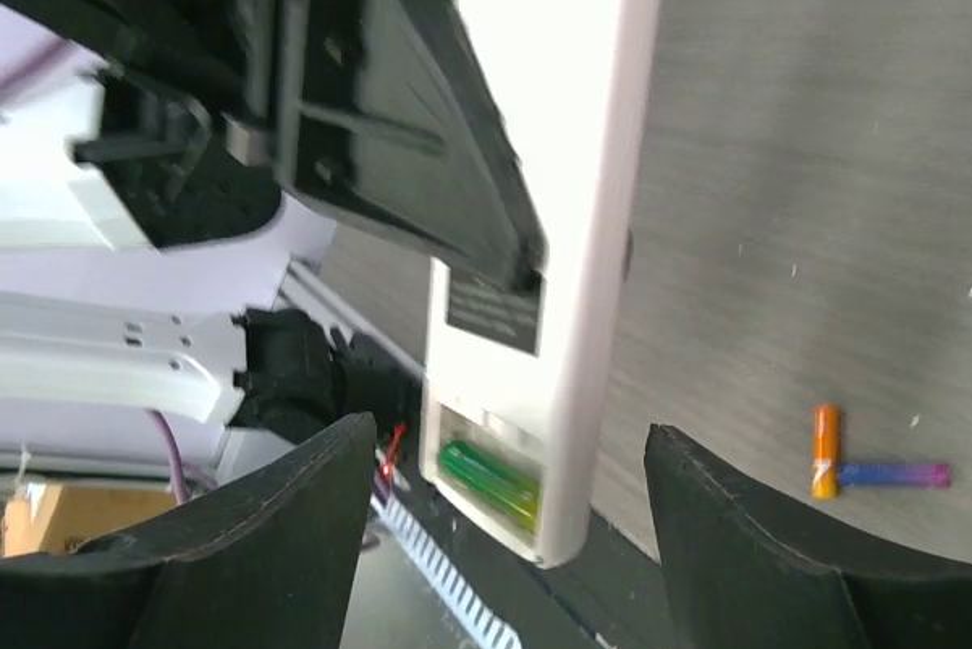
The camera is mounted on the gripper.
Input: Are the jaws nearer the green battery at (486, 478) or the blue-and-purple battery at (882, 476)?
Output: The green battery.
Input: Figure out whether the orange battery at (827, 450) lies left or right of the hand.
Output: Right.
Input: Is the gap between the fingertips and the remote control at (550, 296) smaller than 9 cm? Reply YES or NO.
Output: YES.
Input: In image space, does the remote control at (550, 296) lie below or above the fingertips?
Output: Above.
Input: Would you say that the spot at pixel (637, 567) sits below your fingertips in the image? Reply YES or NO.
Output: YES.
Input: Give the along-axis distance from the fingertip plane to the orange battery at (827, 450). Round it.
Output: Approximately 7 cm.
